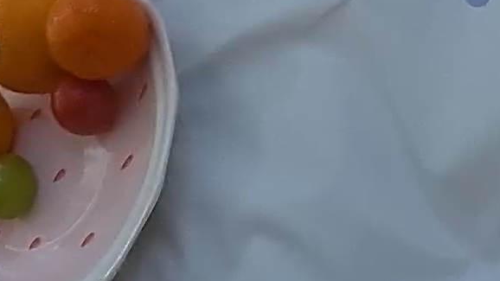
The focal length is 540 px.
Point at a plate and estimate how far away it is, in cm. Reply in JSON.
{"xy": [31, 270], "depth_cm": 25.5}
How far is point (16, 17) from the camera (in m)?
0.23
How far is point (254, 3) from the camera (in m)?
0.22
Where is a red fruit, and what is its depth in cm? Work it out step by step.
Position in the image: (84, 105)
Edge pixels: (50, 102), (119, 111)
Apparent size = √((119 - 50)² + (111 - 102)²) = 70 px
Actual size ≈ 3.2 cm
Depth = focal length × actual size / apparent size = 540 × 3.2 / 70 = 24.7 cm
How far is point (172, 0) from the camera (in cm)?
24.1
